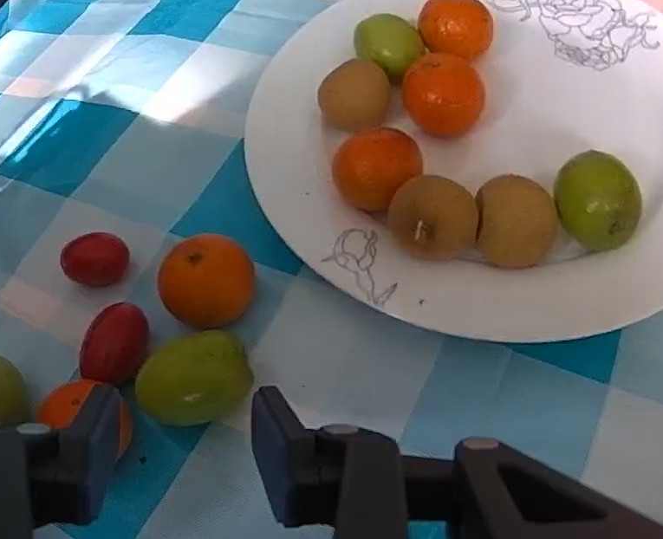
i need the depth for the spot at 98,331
203 millimetres
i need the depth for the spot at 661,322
197 millimetres
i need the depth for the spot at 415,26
280 millimetres
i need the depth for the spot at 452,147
244 millimetres
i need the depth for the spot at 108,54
327 millimetres
